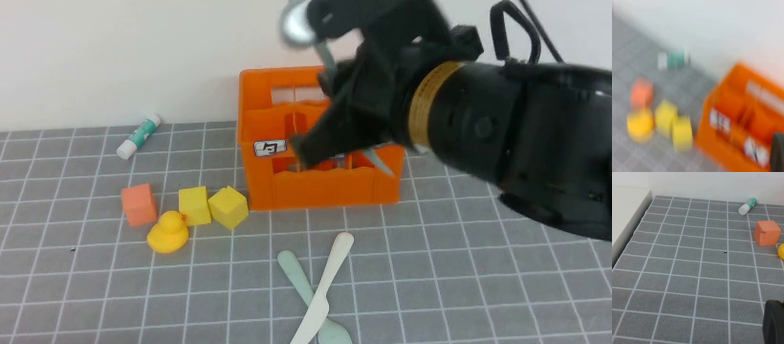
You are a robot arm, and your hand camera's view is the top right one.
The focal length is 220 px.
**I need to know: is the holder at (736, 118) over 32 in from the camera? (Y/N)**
N

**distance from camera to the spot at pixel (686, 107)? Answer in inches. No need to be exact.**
Along the camera's viewing axis, the spot at pixel (686, 107) is 20 in out.

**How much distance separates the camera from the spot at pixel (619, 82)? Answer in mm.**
The spot at pixel (619, 82) is at a depth of 522 mm.

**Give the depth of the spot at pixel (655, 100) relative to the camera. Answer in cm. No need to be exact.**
From the lens, the spot at pixel (655, 100) is about 50 cm away.

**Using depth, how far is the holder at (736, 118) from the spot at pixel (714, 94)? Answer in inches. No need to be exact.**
The distance separating the holder at (736, 118) and the spot at pixel (714, 94) is roughly 3 in.

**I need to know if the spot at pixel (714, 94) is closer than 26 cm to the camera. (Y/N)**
N

